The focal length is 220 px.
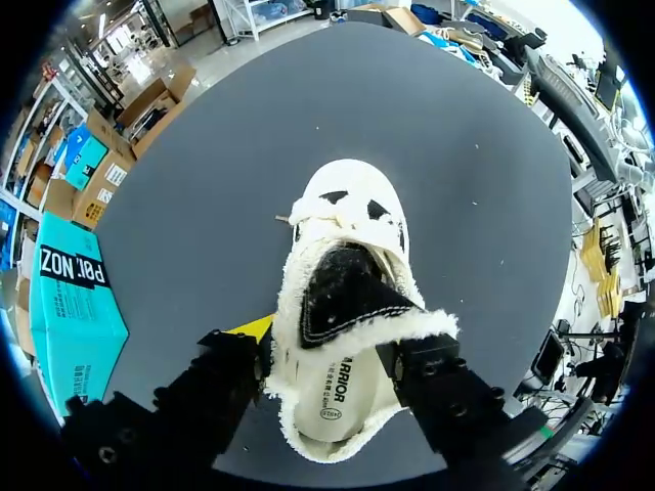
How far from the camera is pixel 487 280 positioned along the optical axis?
18.3 cm

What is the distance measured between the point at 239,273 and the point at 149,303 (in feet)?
0.476

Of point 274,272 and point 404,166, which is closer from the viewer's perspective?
point 274,272

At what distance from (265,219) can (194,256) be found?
0.092 metres

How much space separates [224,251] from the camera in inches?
8.06

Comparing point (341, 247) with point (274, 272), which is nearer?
point (341, 247)

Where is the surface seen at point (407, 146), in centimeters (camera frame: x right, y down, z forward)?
(9.2, -11.0, 22.8)

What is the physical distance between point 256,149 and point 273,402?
0.281 metres

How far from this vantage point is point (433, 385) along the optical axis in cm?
5.4

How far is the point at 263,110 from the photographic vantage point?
0.258 m

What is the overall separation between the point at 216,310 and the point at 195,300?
0.029 meters

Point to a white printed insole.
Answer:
(325,393)

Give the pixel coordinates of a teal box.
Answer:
[72,308]

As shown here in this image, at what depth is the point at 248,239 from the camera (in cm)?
20.7

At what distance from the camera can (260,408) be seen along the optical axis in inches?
6.27

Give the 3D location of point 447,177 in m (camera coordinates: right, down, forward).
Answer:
(0.136, -0.072, 0.215)

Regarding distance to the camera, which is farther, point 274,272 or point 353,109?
point 353,109

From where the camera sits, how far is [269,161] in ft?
0.757

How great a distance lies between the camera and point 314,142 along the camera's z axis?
23.4 centimetres

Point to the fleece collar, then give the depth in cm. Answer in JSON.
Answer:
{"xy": [328, 353], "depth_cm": 7.1}
